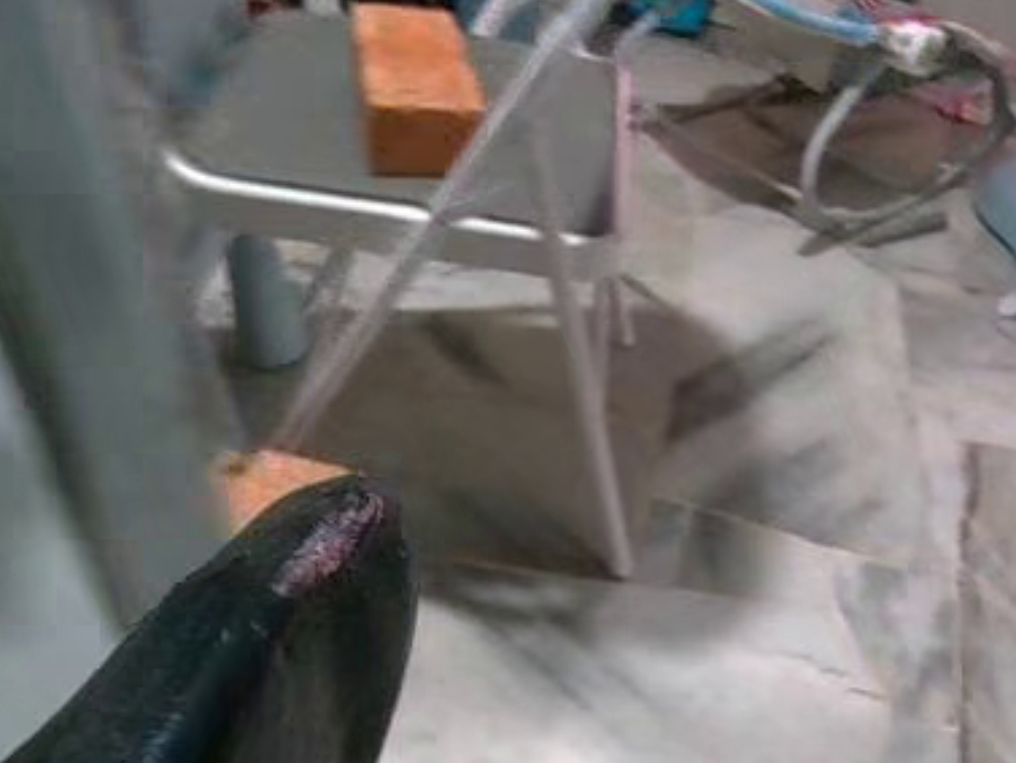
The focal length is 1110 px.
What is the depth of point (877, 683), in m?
1.081
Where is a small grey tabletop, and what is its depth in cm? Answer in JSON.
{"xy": [284, 103], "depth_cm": 94.0}
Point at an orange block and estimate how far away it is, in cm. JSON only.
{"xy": [419, 87], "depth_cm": 88.0}
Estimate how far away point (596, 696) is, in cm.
102.9
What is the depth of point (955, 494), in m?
1.301
